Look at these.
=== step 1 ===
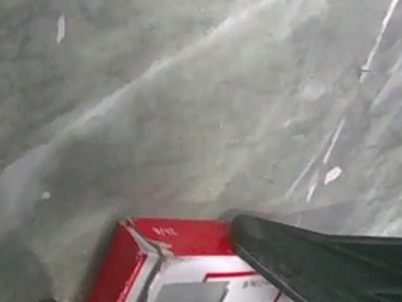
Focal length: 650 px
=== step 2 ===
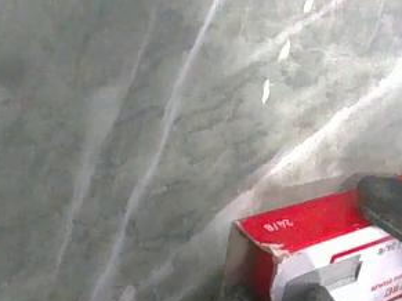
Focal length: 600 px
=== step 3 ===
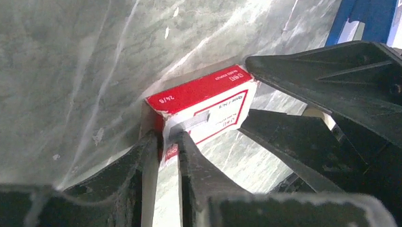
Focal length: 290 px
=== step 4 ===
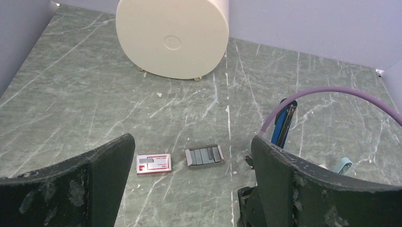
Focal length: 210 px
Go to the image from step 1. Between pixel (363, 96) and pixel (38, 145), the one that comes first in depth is pixel (38, 145).
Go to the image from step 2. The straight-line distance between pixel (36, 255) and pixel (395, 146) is 10 centimeters.
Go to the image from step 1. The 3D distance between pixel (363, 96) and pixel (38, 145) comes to 12 centimeters.
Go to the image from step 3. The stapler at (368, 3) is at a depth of 25 centimeters.
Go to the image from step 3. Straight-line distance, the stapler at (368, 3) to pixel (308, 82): 13 centimeters.
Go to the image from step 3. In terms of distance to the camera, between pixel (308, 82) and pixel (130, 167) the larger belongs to pixel (308, 82).
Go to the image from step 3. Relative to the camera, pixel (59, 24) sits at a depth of 8 centimeters.
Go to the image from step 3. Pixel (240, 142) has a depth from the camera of 27 centimeters.
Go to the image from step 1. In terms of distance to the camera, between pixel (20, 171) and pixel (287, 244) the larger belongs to pixel (287, 244).
